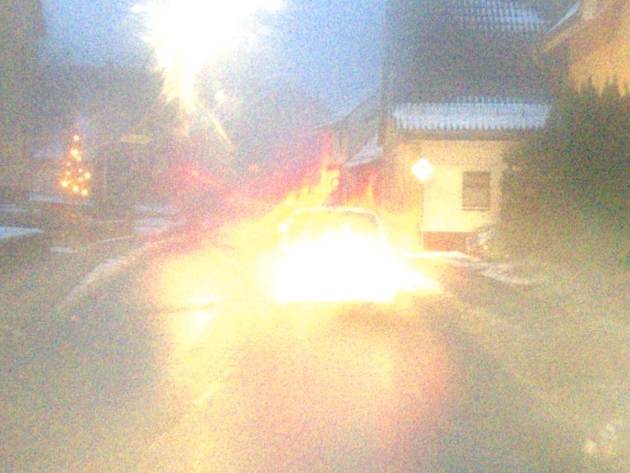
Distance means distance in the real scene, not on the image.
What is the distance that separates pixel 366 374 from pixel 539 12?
2581 centimetres

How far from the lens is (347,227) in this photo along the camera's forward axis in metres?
17.2

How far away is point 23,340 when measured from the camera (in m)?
16.4

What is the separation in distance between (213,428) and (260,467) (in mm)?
1405

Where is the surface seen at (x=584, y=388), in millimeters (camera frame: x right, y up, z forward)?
(2096, -1120, 11131)

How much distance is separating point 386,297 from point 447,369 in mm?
20812

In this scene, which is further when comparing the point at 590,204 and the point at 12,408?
the point at 590,204

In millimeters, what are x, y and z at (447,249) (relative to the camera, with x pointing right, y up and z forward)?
(3461, -327, 37289)

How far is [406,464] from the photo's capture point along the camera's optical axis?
8.50 m

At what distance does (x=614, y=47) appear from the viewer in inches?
992

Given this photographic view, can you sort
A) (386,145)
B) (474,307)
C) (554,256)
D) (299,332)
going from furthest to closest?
(386,145) > (554,256) > (474,307) > (299,332)

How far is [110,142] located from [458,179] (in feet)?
63.4

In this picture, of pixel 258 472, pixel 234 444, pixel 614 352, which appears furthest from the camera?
pixel 614 352

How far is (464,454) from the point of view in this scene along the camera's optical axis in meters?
8.87

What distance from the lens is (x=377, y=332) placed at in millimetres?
16979

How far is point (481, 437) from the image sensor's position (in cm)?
929

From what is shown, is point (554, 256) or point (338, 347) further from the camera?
point (554, 256)

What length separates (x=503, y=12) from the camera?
40989 mm

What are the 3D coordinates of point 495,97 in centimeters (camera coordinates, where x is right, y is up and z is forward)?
(482, 353, 3811)

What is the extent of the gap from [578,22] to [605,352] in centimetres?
1295

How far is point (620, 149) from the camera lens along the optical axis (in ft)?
63.4

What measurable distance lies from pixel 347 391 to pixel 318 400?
1.19ft
